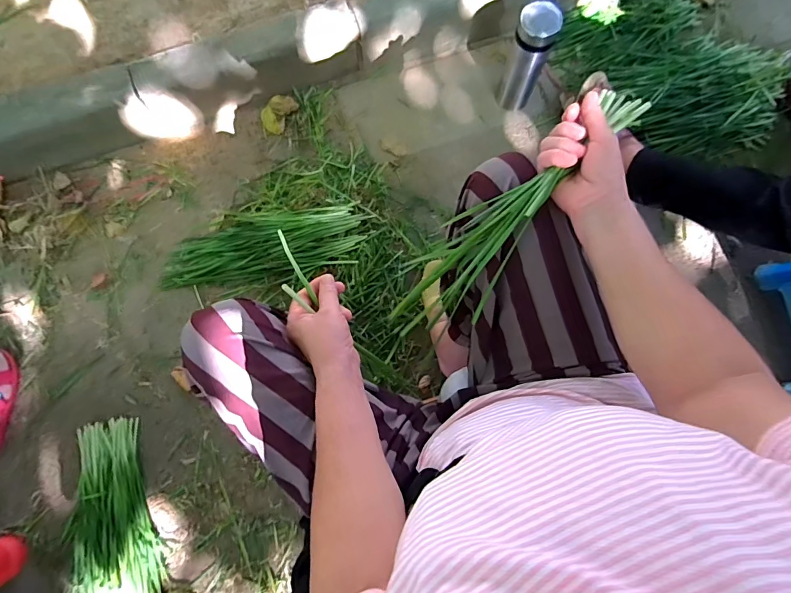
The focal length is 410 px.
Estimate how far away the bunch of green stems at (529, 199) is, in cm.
48.6
